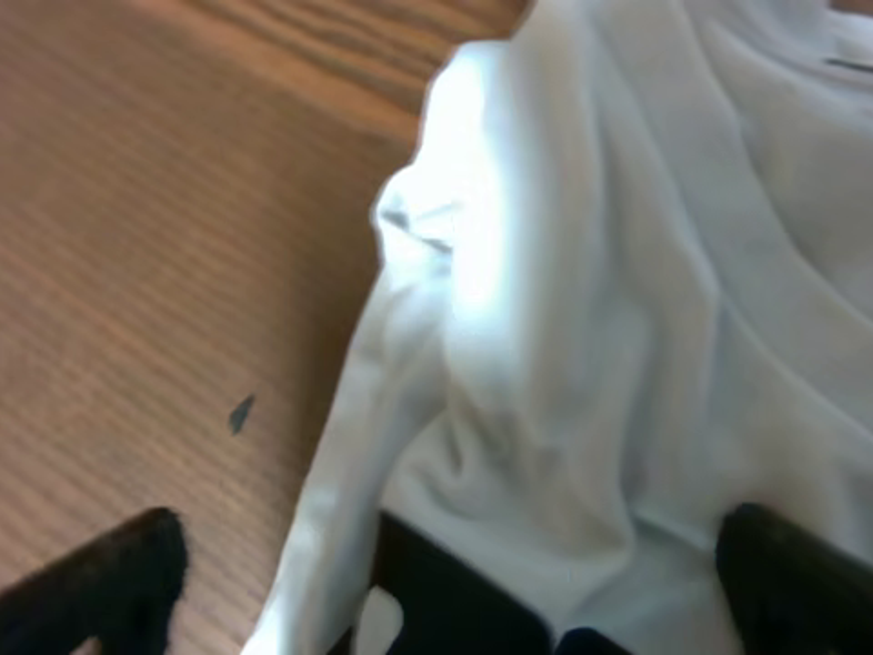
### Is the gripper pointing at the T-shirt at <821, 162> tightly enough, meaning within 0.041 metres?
No.

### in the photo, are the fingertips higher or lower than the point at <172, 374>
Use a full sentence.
The fingertips are lower in the photo.

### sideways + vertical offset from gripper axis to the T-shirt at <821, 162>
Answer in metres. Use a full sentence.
The alignment correction needed for the T-shirt at <821, 162> in the gripper frame is 0.07 metres to the right and 0.05 metres up.

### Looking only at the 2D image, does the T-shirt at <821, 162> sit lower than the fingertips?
No.

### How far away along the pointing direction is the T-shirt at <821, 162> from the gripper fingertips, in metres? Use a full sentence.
The fingertips would come level with the T-shirt at <821, 162> after a forward move of 0.05 metres.

